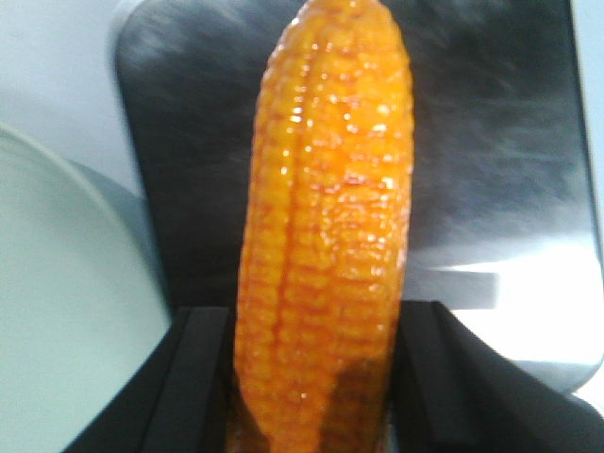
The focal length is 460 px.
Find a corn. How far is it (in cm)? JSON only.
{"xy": [327, 221], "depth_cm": 9.0}
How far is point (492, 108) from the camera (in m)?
0.137
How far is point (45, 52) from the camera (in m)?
0.191
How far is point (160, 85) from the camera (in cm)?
14.9
